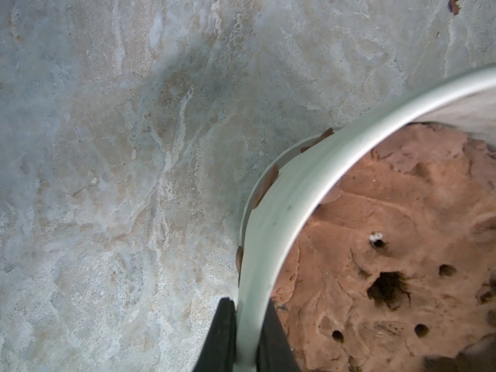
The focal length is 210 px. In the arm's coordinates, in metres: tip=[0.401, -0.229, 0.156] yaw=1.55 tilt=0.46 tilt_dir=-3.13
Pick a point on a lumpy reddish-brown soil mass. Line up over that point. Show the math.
Lumpy reddish-brown soil mass: at (409, 282)
Going straight down, the gripper lands at: (246, 305)
Error right in the picture ≈ 0.089 m
Error up in the picture ≈ 0.002 m
Picture right, in the arm's axes = (cos(yaw), sin(yaw)) = (cos(1.55), sin(1.55)) = (0.021, 1.000)
Picture up, in the arm's axes = (-sin(yaw), cos(yaw)) = (-1.000, 0.021)
Move = error right * picture right + error up * picture up = 0.089 * (0.021, 1.000) + 0.002 * (-1.000, 0.021) = (0.000, 0.089) m
Goal = tip + move = (0.401, -0.229) + (0.000, 0.089) = (0.401, -0.140) m
Length of the move = sqrt(0.000^2 + 0.089^2) = 0.089 m
Already lined up (within 0.02 m)? 0.089 >= 0.02, so no
